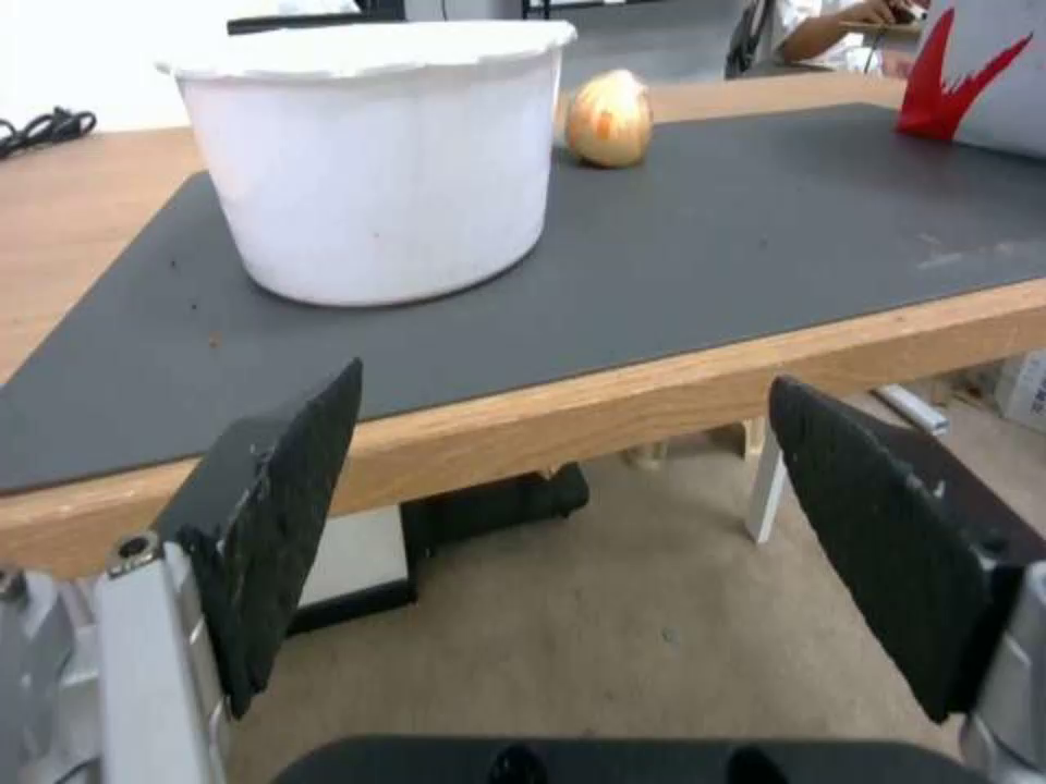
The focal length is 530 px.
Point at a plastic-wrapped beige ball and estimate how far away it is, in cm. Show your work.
Position in the image: (608, 112)
Endpoints: (567, 118), (652, 118)
Size in the image = 652 - 567 = 85 px
Actual size ≈ 7.4 cm
Distance from the camera = focal length · actual size / size in the image = 530 · 7.4 / 85 = 46.1 cm
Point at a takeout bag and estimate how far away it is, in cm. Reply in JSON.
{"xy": [978, 72], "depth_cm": 46.7}
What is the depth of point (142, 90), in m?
0.685
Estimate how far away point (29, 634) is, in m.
0.072
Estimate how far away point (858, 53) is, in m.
1.645
